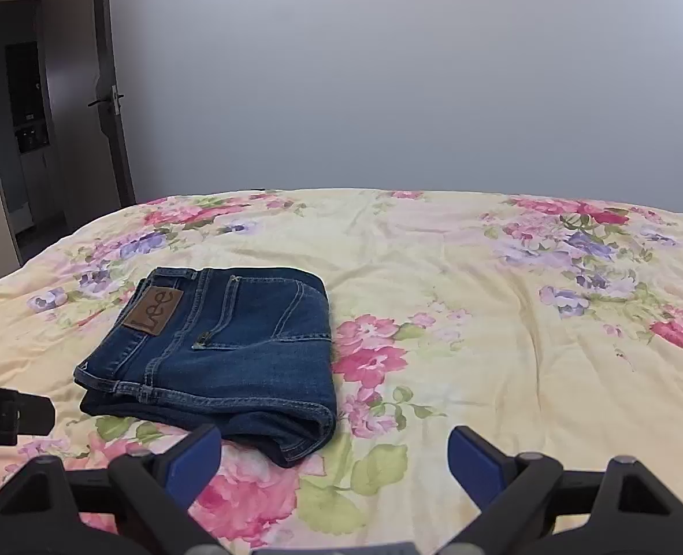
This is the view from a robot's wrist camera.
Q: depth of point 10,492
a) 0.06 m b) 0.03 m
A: a)
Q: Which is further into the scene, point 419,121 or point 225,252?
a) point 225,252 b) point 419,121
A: b)
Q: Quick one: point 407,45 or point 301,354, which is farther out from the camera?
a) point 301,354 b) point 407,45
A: b)
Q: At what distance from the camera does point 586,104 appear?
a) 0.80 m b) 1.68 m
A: b)
